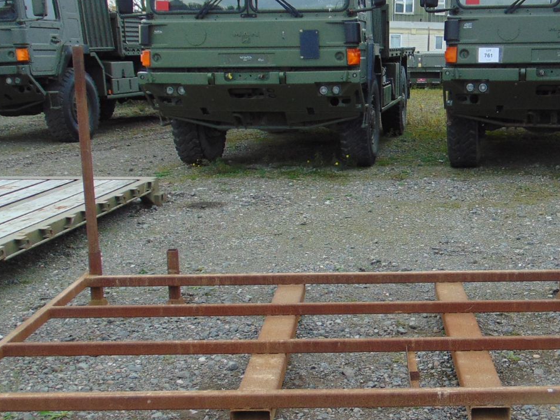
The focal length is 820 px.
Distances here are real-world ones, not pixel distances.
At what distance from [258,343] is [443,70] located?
5035 millimetres

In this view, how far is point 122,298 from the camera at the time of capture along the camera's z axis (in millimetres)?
4706

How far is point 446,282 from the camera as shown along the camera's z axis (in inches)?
160

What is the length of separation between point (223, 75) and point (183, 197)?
1.27 meters

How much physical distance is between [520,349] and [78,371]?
1862 mm

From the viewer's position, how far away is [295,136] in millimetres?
11856

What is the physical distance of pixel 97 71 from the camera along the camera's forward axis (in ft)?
43.8

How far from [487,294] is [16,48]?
8.12 meters

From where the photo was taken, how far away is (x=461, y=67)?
7.70 meters

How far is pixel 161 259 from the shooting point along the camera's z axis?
18.1 ft

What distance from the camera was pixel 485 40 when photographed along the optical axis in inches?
298

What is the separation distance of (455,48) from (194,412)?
5.49 meters

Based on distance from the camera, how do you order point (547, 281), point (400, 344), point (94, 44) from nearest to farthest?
1. point (400, 344)
2. point (547, 281)
3. point (94, 44)

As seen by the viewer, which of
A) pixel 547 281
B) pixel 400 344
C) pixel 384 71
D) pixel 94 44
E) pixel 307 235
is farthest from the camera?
pixel 94 44

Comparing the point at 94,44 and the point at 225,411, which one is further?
the point at 94,44

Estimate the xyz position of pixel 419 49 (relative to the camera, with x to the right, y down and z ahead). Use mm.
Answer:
(5022, -5767, 29315)

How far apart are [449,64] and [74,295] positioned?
486 cm

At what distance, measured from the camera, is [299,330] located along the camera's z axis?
4.05m

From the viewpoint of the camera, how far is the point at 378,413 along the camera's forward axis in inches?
119

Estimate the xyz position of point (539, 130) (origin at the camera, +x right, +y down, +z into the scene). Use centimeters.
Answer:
(299, -93, 925)

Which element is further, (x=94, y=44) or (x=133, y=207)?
(x=94, y=44)

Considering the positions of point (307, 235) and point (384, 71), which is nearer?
point (307, 235)

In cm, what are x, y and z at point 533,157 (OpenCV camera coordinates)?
(292, -61, 925)
